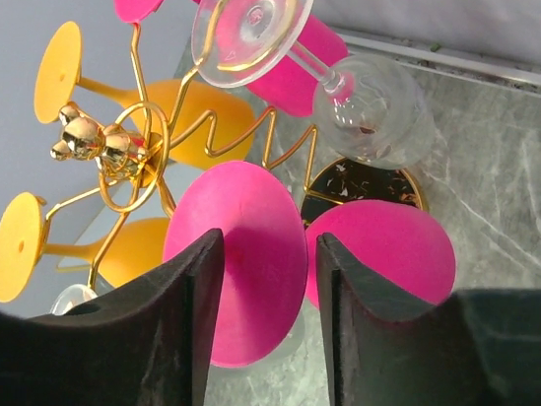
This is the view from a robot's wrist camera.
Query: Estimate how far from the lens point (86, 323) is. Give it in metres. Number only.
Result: 0.062
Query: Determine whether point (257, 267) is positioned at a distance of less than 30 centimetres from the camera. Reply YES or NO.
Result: YES
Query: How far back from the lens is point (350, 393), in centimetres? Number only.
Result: 9.4
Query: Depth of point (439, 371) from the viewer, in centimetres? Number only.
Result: 4.6
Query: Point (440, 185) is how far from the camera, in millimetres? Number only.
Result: 393
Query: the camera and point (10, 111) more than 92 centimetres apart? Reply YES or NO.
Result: NO
